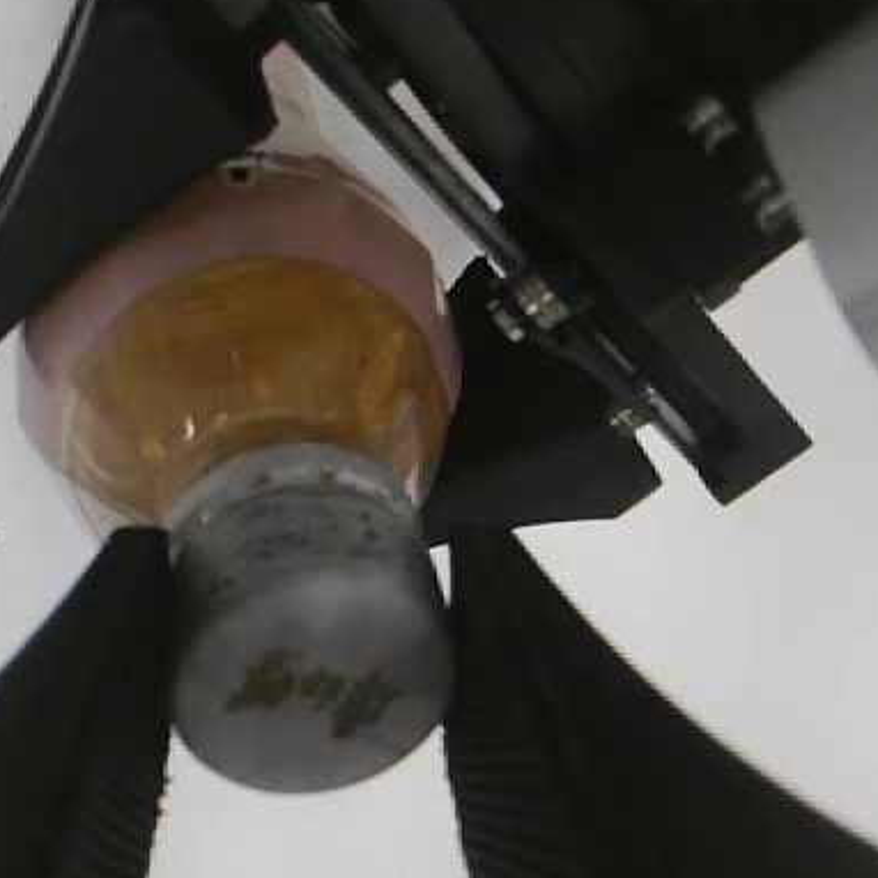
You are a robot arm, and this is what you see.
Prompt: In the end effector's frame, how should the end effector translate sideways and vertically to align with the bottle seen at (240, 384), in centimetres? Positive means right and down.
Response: (-0.8, -2.2)

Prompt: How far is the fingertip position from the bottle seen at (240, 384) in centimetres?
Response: 2.7

